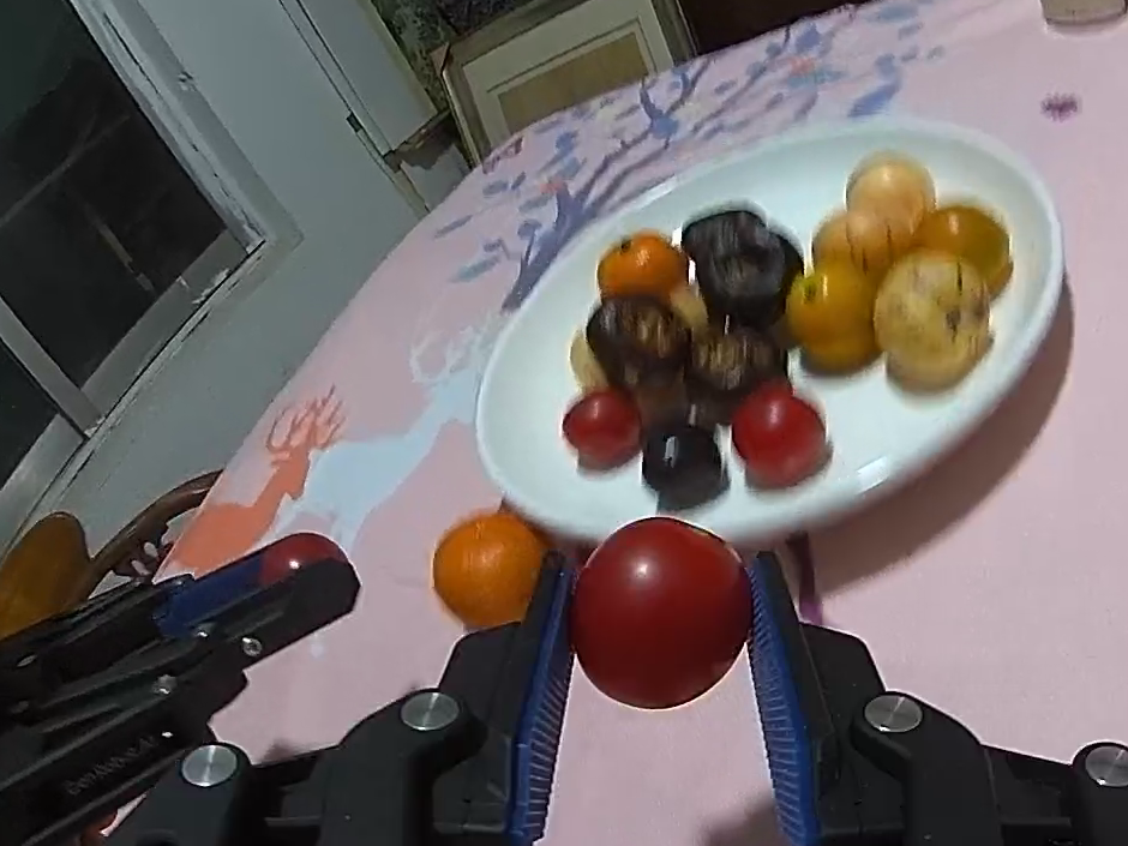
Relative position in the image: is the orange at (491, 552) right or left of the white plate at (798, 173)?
left
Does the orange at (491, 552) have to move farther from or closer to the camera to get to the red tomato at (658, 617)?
closer
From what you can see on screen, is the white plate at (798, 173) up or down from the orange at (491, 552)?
up
